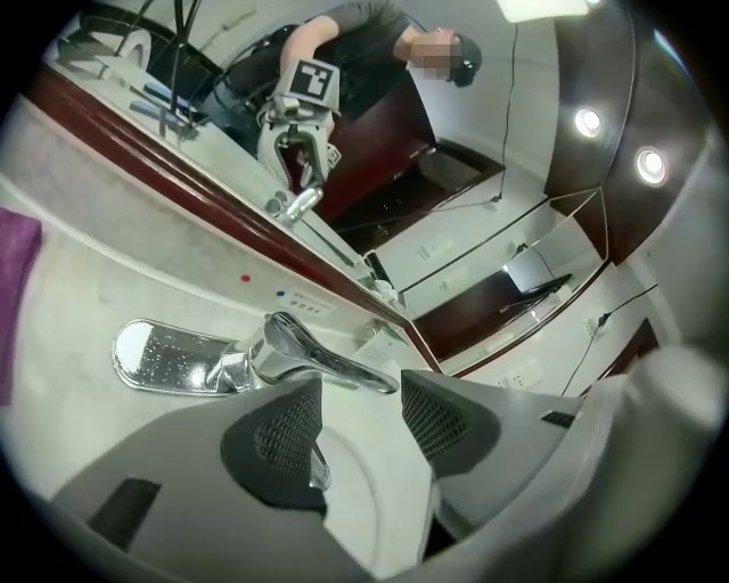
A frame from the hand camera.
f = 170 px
* **pixel 355,145 range from camera:** 110 centimeters
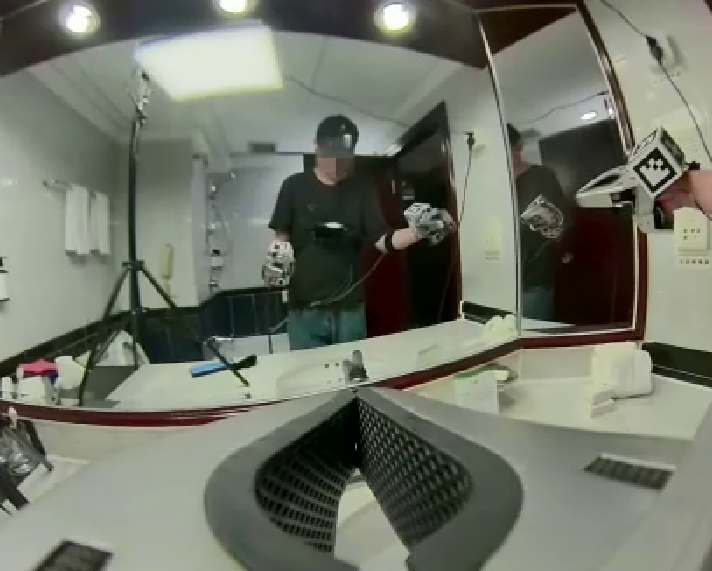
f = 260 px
* **pixel 555,331 range from camera:** 65 centimeters
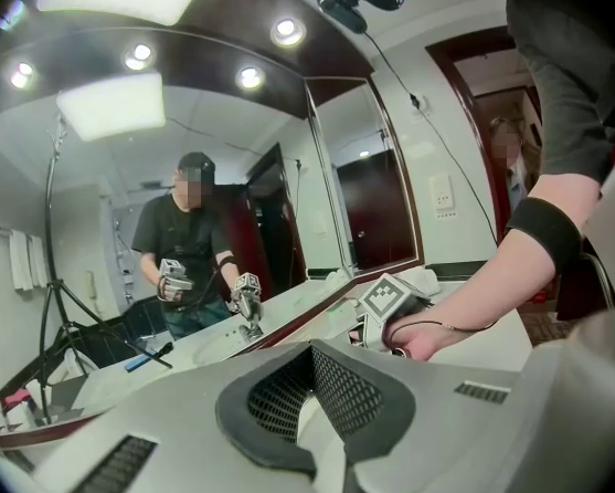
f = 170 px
* **pixel 308,369 range from camera:** 9 centimeters
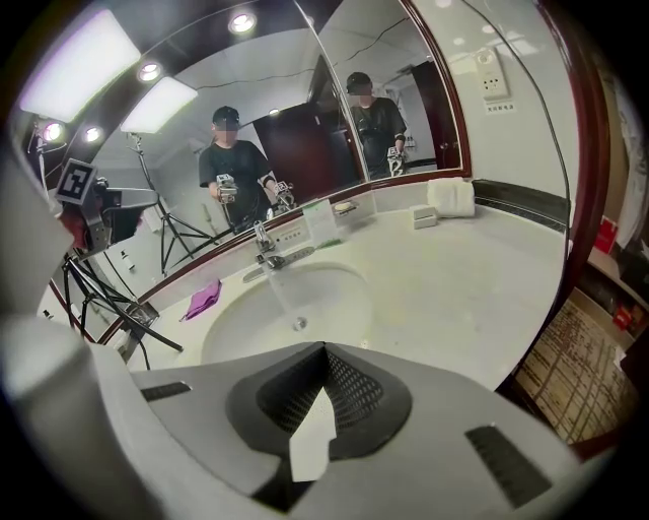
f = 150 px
* **pixel 438,175 range from camera:** 42 centimeters
